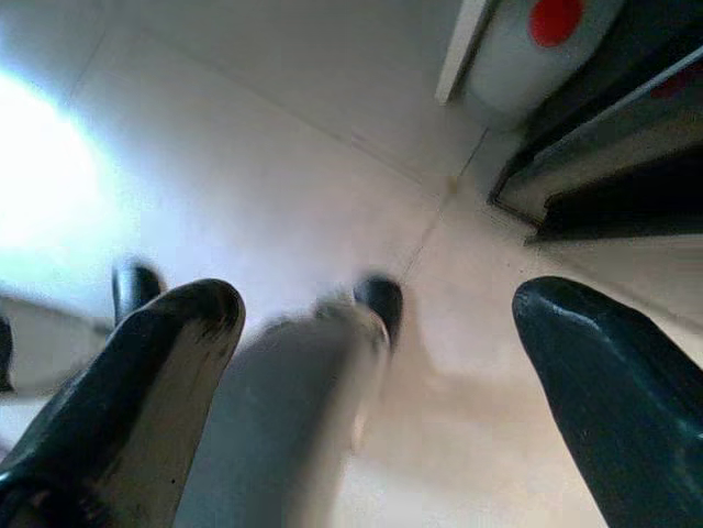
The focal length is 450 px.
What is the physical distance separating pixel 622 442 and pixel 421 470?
0.617 m

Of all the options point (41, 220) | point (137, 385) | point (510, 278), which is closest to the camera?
point (137, 385)

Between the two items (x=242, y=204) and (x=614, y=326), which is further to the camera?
(x=242, y=204)

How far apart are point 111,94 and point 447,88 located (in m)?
0.500

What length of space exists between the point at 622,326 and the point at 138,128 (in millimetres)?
731

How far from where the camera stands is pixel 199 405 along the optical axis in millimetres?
83

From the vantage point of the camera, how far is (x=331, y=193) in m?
0.637

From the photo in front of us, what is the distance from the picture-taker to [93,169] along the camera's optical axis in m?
0.679

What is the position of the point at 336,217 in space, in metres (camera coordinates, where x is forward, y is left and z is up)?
(0.632, 0.016, 0.058)

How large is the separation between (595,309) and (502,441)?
611 mm

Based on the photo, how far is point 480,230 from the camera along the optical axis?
2.005 feet

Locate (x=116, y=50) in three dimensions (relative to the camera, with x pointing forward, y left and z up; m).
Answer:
(0.675, 0.351, 0.315)

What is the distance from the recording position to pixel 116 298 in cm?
64.2

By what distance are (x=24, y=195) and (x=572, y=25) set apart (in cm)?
77.5

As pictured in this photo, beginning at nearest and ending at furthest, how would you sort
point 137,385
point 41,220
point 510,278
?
point 137,385 → point 510,278 → point 41,220

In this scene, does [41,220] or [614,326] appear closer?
[614,326]

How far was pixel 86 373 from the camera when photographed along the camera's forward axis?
0.214 ft

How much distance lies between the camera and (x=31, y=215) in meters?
0.693

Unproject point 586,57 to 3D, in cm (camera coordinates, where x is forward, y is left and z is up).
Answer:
(40.9, -22.0, 18.5)

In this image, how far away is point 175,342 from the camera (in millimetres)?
71

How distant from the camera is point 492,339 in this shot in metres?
0.608

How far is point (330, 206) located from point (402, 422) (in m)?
0.321
